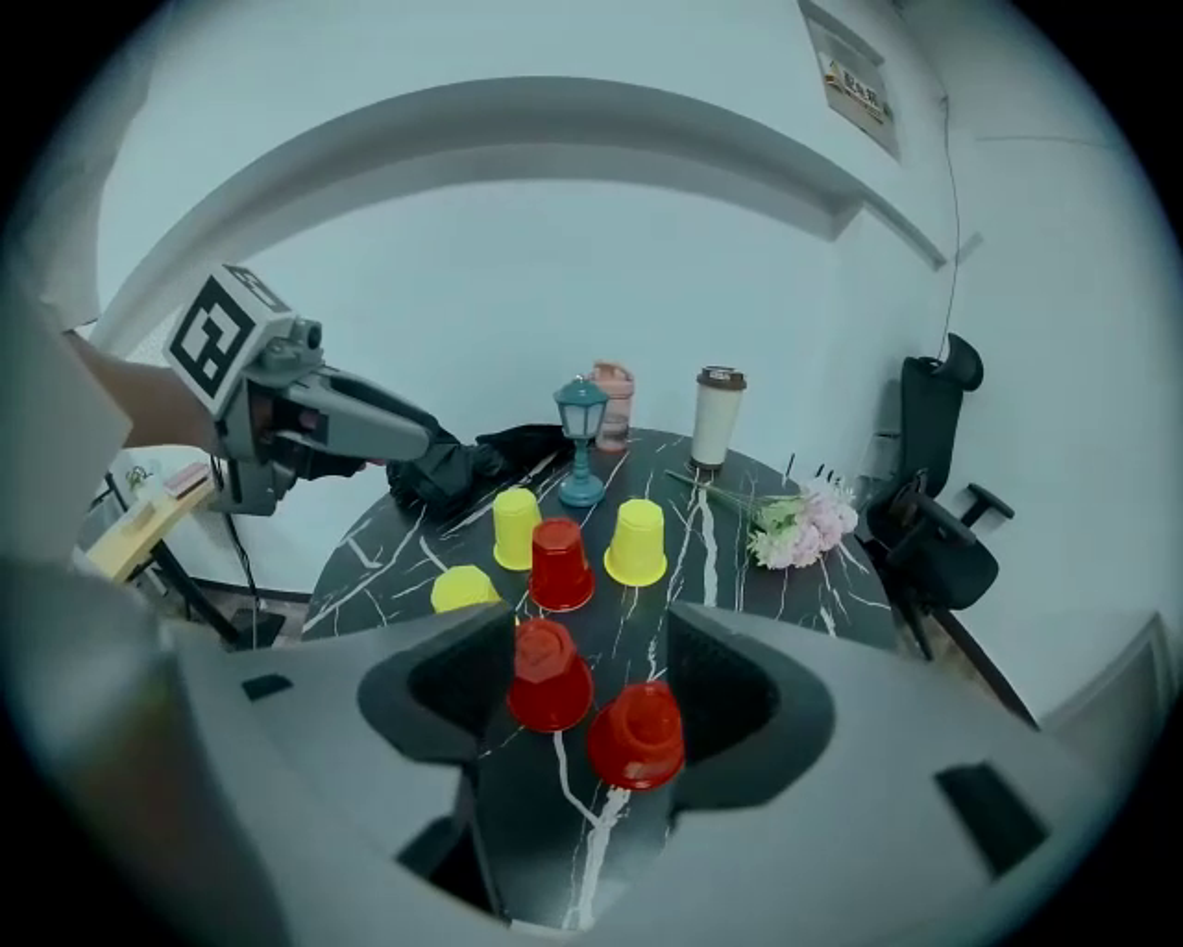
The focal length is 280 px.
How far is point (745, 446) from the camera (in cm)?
87.6
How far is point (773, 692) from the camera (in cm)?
4.2
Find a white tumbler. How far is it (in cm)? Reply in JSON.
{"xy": [721, 385], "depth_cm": 43.7}
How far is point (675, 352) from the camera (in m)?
0.689
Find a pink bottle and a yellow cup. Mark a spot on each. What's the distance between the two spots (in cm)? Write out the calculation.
Pink bottle: pixel (614, 380), depth: about 53.3 cm
Yellow cup: pixel (634, 561), depth: about 28.8 cm
Gap across the image: about 27.6 cm
Depth gap = 53.3 - 28.8 = 24.5 cm
Total distance = sqrt(gap across the image^2 + depth gap^2) = sqrt(27.6^2 + 24.5^2) = 36.9 cm
